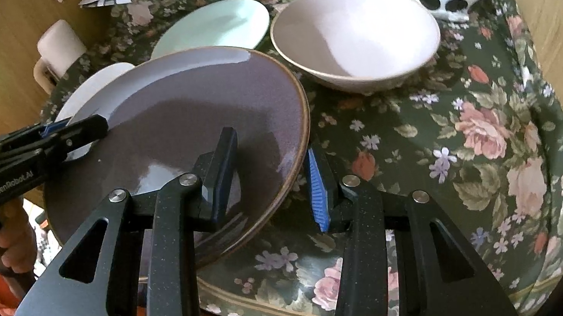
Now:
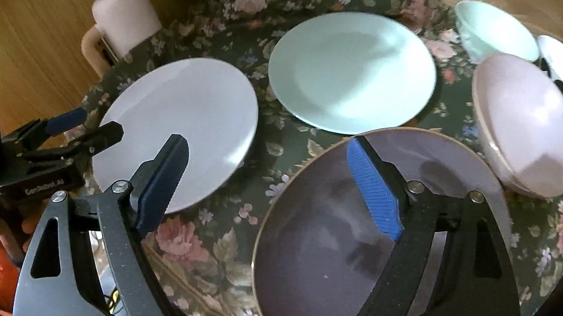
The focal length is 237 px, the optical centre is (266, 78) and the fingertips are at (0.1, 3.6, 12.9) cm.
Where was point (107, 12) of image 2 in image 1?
[47, 47]
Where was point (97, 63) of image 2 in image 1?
[46, 85]
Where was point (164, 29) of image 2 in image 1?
[88, 52]
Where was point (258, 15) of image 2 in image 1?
[150, 25]
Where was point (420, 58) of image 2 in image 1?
[261, 19]
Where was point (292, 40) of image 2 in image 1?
[169, 36]
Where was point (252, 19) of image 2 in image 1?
[148, 30]
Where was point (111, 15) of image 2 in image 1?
[50, 48]
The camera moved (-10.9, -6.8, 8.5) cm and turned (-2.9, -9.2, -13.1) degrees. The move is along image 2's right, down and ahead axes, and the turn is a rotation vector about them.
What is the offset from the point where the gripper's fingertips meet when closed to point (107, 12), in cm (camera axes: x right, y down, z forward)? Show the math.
In image 1: (47, 47)
Lens distortion: too large to triangulate
Depth ≈ 23.7 cm
Right of the camera ≈ -19.8 cm
Down from the camera ≈ -8.3 cm
Offset = (right, down, depth) - fingertips = (-19.8, -8.3, 23.7) - (0.1, 3.6, 12.9) = (-19.9, -11.9, 10.8) cm
Between the fingers? no
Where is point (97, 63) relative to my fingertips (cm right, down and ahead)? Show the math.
In image 1: (46, 85)
Lens distortion: too large to triangulate
Depth ≈ 25.7 cm
Right of the camera ≈ -22.7 cm
Down from the camera ≈ -2.1 cm
Offset = (right, down, depth) - fingertips = (-22.7, -2.1, 25.7) - (0.1, 3.6, 12.9) = (-22.8, -5.7, 12.8) cm
Between the fingers? no
